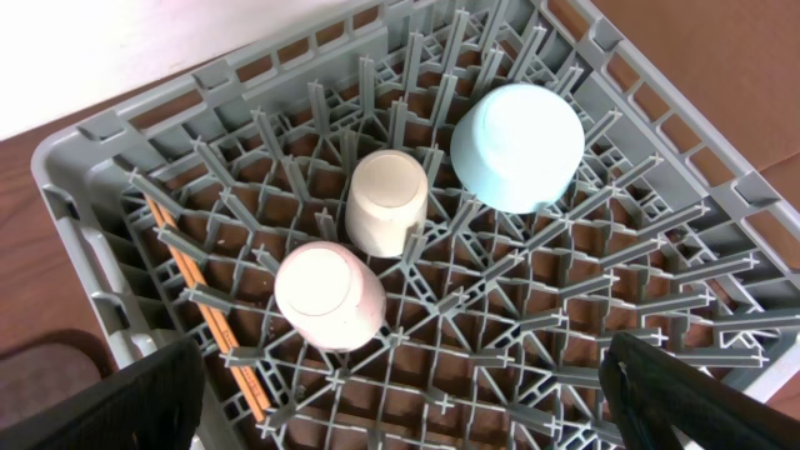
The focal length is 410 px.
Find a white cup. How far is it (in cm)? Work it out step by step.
Position in the image: (329, 289)
Edge pixels: (297, 329), (363, 263)
Span in the image = √((363 − 297)² + (329 − 263)²) = 93 px
True span ≈ 5.8 cm
Depth = focal length × true span ÷ span in the image = 410 × 5.8 ÷ 93 = 25.6 cm
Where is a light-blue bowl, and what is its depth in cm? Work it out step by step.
Position in the image: (518, 143)
Edge pixels: (475, 193), (565, 103)
Span in the image = √((565 − 475)² + (193 − 103)²) = 127 px
True span ≈ 10.9 cm
Depth = focal length × true span ÷ span in the image = 410 × 10.9 ÷ 127 = 35.2 cm
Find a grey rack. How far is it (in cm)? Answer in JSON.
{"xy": [643, 258], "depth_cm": 39.0}
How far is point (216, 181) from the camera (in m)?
0.40
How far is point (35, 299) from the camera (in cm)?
36.3
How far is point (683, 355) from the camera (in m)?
0.35
